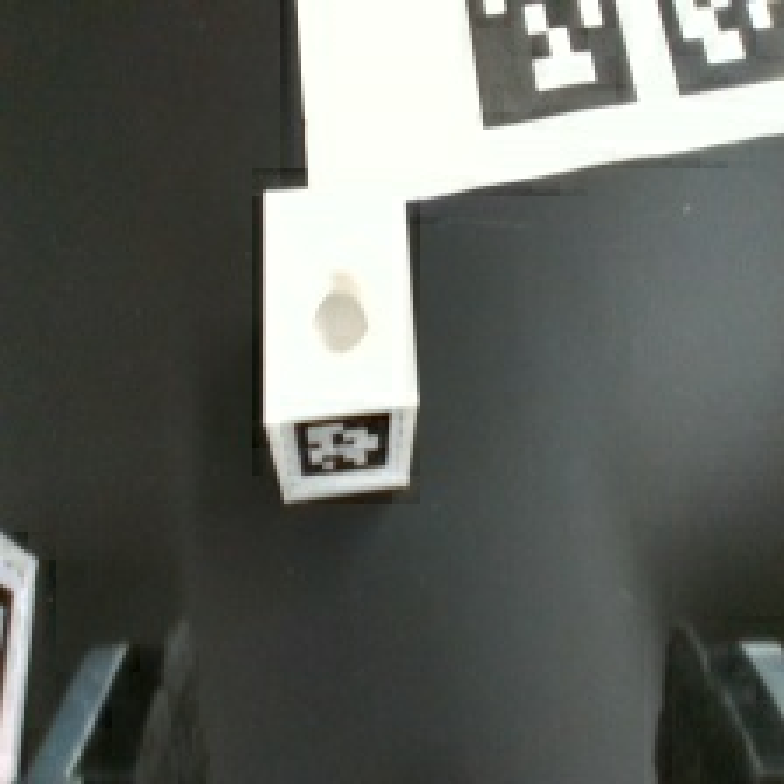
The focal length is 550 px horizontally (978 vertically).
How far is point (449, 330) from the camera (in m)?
0.146
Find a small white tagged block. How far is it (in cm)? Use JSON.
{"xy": [341, 397], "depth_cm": 10.8}
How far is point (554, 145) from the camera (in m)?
0.162
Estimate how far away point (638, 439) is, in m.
0.141
